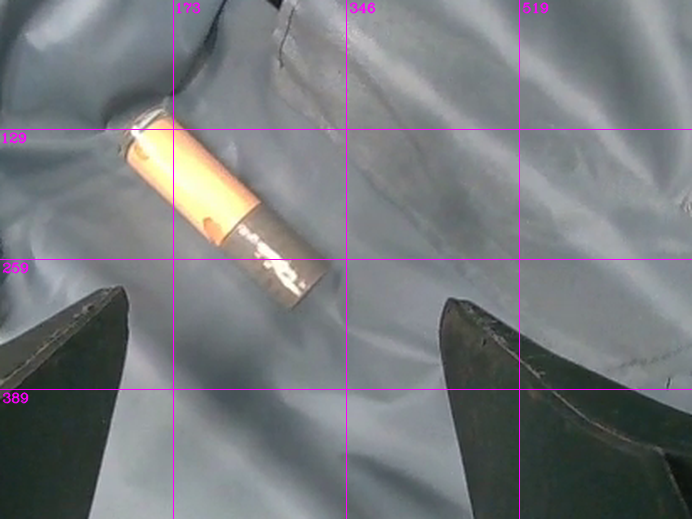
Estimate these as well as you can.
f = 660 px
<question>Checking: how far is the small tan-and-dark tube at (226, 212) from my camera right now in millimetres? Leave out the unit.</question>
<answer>308</answer>
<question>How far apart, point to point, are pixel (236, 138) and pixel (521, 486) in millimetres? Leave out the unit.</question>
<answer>255</answer>
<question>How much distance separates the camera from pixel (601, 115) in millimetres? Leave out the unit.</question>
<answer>261</answer>
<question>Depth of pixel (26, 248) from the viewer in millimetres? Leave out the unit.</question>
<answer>284</answer>
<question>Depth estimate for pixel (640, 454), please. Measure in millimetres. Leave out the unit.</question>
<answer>69</answer>
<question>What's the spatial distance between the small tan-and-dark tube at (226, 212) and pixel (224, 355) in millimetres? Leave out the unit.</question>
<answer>67</answer>
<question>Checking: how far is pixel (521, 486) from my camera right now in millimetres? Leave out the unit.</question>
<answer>102</answer>
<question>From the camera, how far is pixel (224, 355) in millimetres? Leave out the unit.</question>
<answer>307</answer>
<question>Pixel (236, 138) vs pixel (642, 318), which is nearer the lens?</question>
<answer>pixel (642, 318)</answer>
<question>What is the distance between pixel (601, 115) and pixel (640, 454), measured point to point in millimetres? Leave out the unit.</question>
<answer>218</answer>
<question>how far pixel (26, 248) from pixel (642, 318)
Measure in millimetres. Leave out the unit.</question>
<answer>253</answer>
